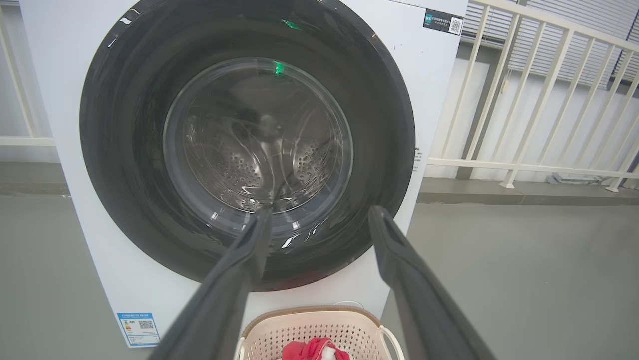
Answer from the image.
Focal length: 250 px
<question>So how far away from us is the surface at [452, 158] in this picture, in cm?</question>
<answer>157.5 cm</answer>
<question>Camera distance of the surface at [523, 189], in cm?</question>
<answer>156.5 cm</answer>
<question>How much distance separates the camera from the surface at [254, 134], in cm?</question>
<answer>41.9 cm</answer>
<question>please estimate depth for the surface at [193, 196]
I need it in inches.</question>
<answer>16.7 in</answer>
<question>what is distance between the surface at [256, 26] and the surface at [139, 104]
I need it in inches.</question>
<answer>7.5 in</answer>
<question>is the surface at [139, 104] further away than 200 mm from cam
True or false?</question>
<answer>true</answer>
